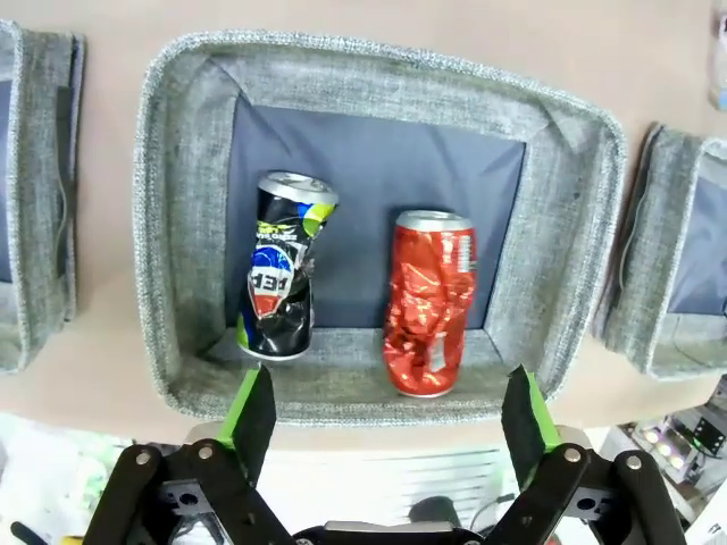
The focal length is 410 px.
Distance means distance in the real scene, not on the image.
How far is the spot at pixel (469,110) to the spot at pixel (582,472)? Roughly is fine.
about 24 centimeters

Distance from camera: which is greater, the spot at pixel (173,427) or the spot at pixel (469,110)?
the spot at pixel (173,427)

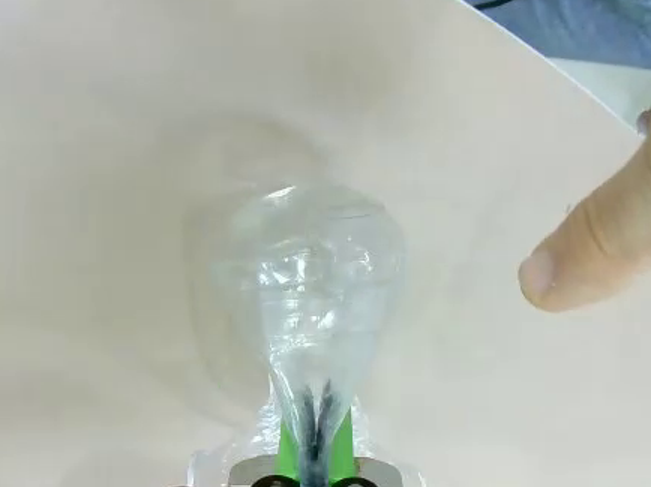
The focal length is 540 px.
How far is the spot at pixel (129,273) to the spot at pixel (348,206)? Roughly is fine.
about 8 centimeters

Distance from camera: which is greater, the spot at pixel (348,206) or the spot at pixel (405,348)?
the spot at pixel (405,348)

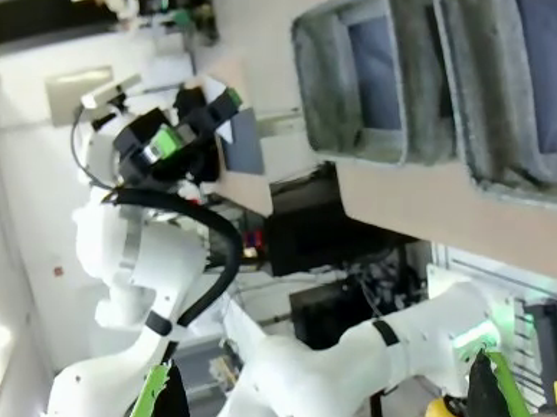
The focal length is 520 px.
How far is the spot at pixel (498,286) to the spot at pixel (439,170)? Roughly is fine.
about 27 centimeters

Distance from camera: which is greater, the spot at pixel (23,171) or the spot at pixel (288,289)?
the spot at pixel (23,171)

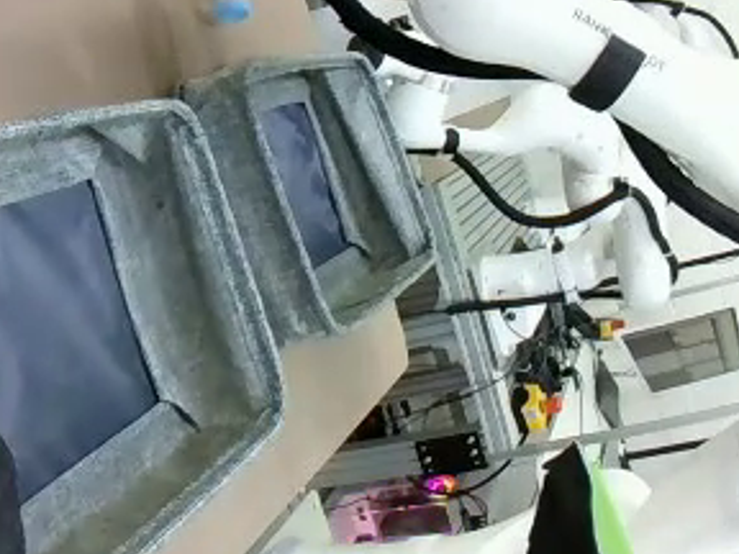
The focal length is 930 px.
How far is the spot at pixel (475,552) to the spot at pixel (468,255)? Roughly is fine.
about 118 centimeters

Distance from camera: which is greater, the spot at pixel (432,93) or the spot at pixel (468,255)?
the spot at pixel (468,255)

